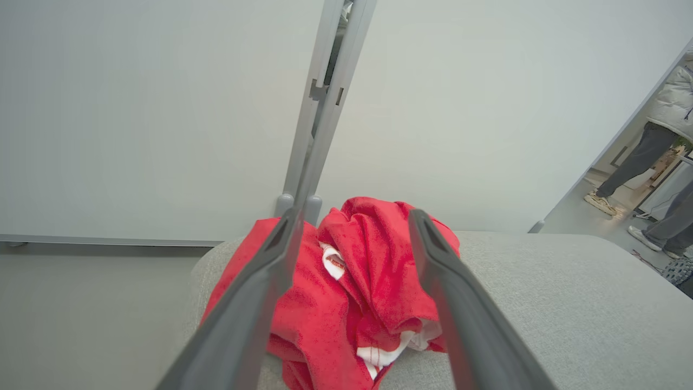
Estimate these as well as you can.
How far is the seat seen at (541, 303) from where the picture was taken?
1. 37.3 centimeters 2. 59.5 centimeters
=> 1
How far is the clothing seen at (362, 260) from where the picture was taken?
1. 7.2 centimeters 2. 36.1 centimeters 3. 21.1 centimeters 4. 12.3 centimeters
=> 3
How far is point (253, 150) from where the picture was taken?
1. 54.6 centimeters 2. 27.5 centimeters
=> 1
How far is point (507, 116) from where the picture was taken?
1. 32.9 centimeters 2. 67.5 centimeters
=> 2
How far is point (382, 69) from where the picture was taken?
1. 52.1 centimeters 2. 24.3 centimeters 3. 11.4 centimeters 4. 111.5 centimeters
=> 1
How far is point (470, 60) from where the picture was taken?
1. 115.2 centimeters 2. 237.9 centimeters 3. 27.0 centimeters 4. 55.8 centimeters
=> 4
